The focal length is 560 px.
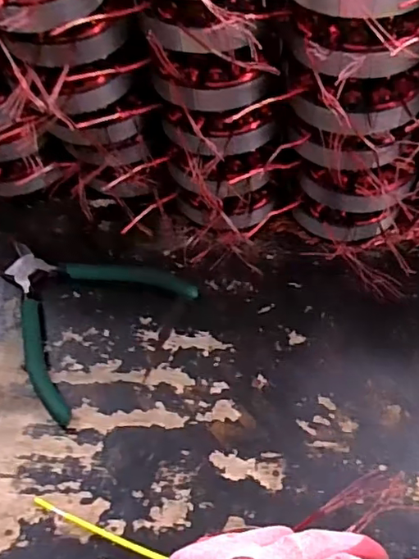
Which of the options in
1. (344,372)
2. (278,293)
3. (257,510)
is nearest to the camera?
(257,510)

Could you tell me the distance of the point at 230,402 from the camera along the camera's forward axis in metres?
0.36

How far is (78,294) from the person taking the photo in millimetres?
418

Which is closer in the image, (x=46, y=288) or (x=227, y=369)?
(x=227, y=369)

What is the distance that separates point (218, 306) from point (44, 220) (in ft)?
0.54

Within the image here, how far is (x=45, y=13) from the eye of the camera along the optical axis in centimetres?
30.8

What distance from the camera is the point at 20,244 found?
1.447ft

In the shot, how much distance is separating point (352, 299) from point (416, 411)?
9.0cm

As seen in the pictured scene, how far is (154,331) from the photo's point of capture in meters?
0.40

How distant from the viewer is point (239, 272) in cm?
41.4

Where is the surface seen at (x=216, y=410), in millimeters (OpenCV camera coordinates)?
(5, 85, 356)

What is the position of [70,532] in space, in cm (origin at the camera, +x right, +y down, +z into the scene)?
(-7.9, 14.4, 31.7)

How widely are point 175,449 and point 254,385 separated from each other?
65mm

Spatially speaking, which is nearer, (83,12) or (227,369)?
(83,12)

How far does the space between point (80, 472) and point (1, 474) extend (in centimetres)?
4.7

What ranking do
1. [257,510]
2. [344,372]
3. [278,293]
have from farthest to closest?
[278,293] > [344,372] > [257,510]

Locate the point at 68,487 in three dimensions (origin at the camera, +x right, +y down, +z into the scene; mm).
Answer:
(-84, 125, 335)

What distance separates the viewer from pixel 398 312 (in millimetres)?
376

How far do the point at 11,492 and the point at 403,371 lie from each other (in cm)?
25.5

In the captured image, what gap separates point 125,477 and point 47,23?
0.26 meters

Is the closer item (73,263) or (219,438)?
(219,438)

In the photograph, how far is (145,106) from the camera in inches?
15.67

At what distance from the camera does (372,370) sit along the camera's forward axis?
359 millimetres
